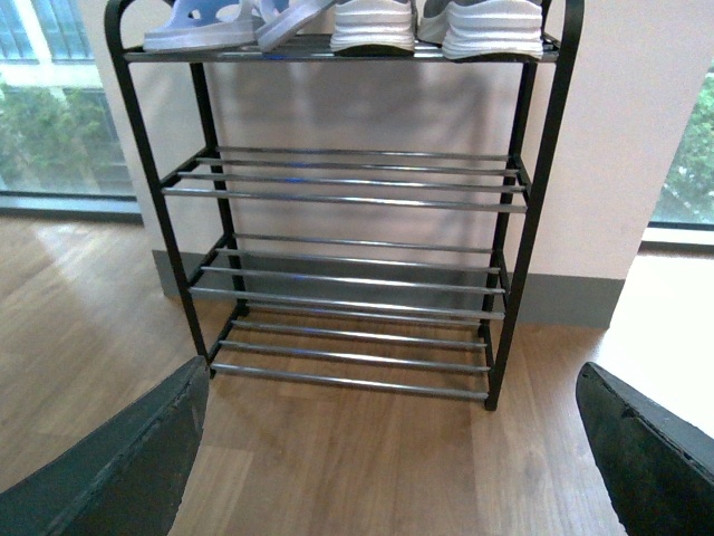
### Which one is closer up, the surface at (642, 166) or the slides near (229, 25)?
the slides near (229, 25)

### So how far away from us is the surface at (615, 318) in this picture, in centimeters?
90.4 cm

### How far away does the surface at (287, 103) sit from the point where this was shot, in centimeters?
72.0 cm

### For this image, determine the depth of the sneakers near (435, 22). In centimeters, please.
44.4 cm

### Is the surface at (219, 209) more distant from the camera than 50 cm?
yes

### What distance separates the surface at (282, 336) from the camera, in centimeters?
86.5 cm

